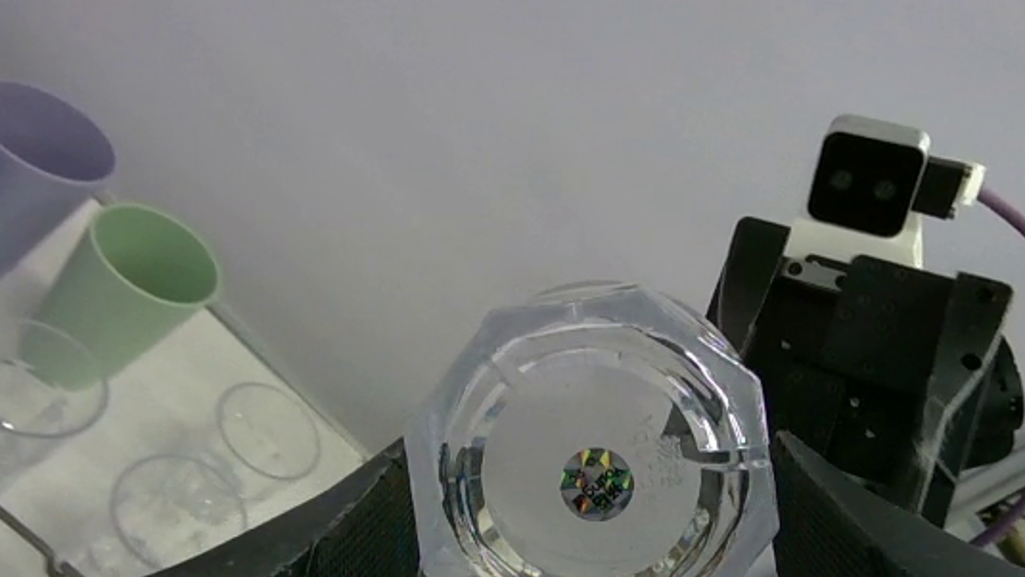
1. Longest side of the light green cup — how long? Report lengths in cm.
The actual length of the light green cup is close to 10.5 cm.
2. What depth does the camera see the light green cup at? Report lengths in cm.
The light green cup has a depth from the camera of 47.1 cm.
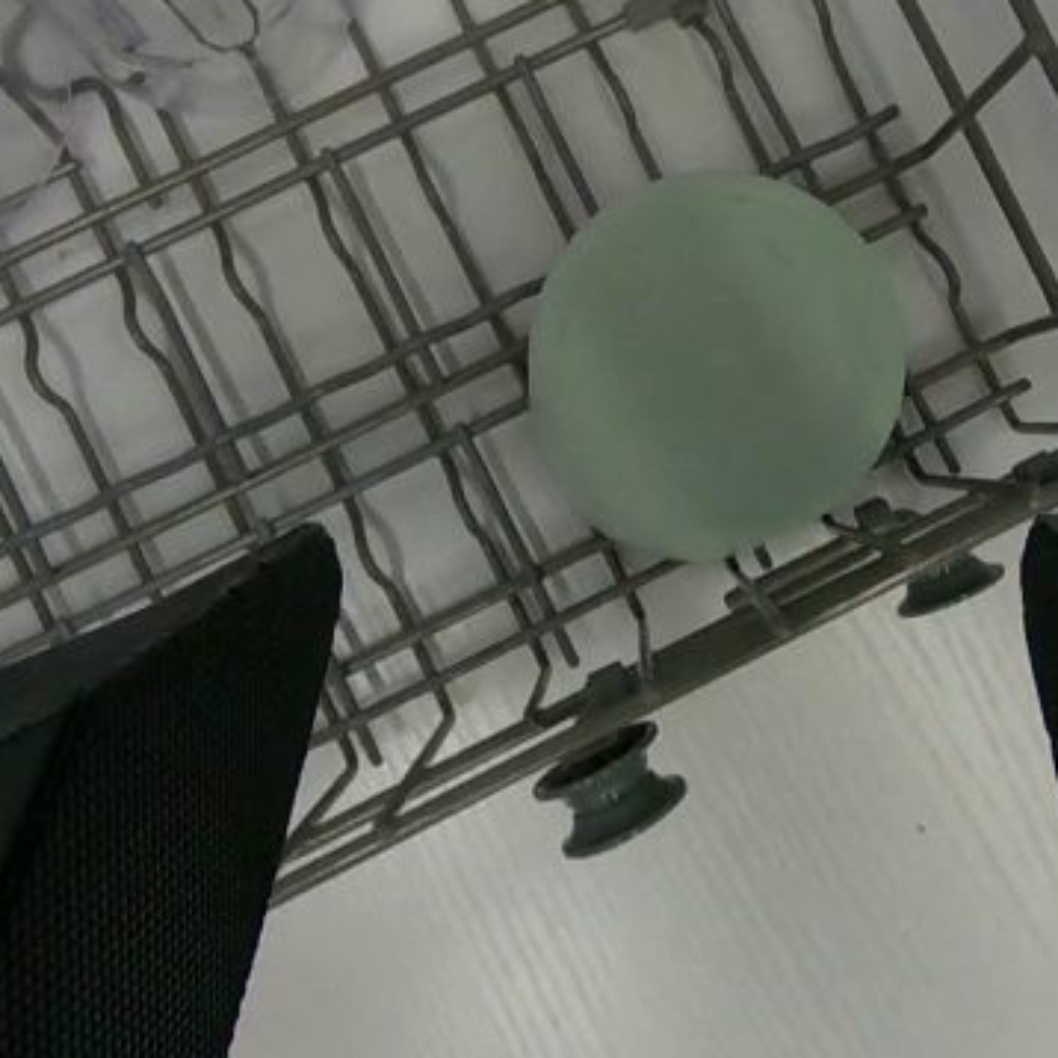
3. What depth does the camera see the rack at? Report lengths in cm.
The rack has a depth from the camera of 31.9 cm.
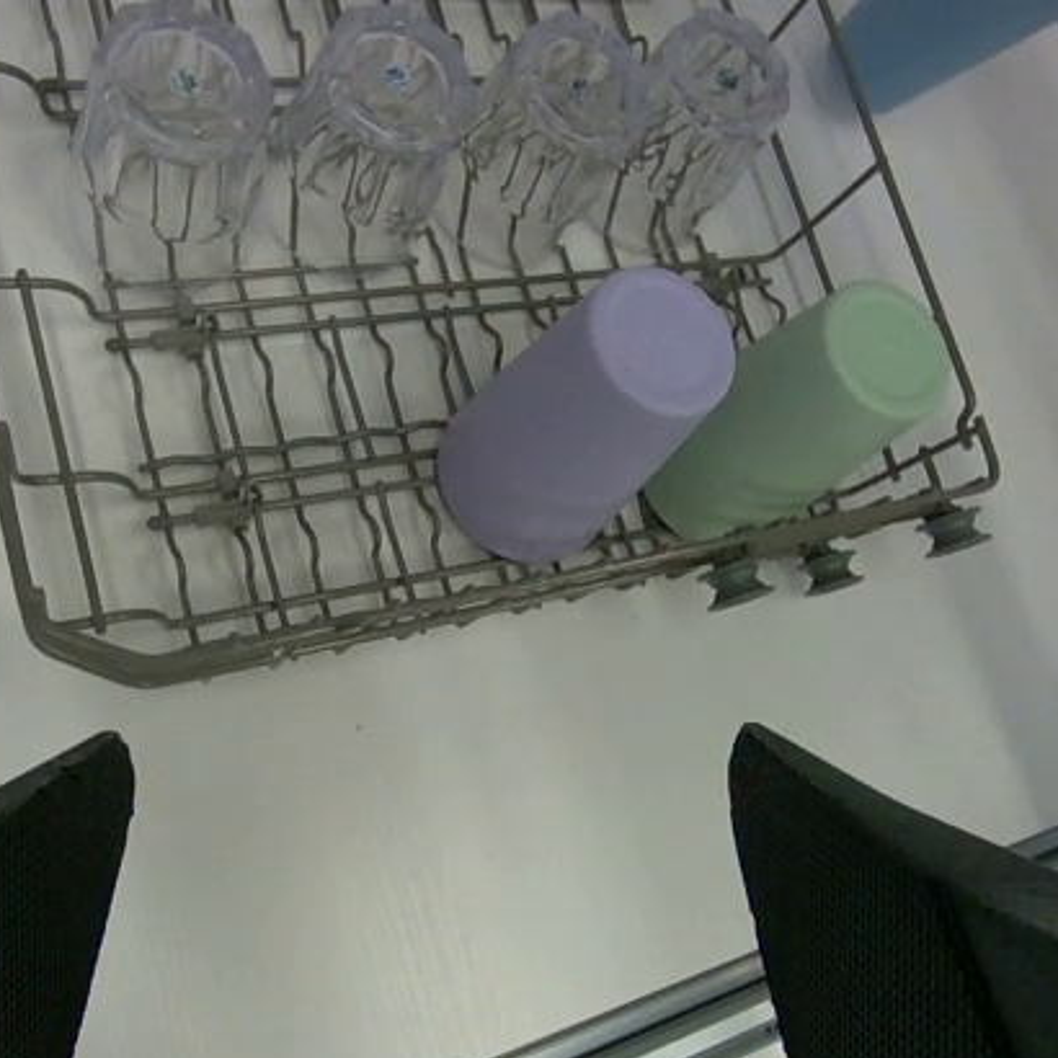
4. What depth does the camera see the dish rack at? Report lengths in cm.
The dish rack has a depth from the camera of 44.3 cm.
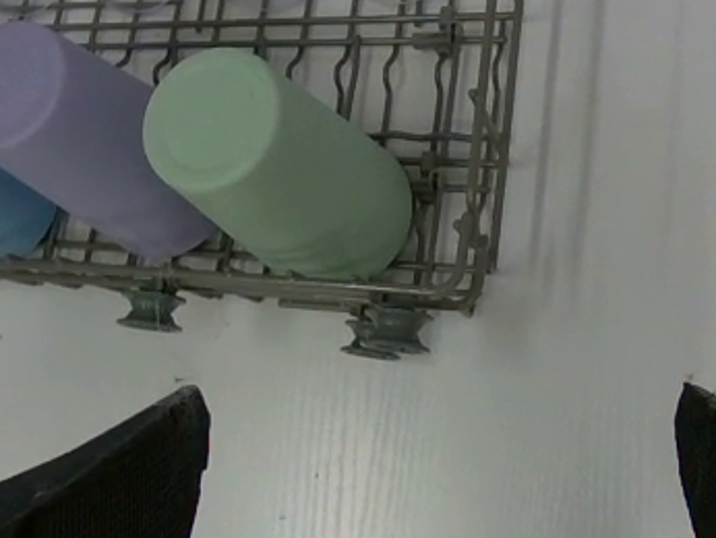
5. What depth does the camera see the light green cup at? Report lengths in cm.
The light green cup has a depth from the camera of 33.3 cm.
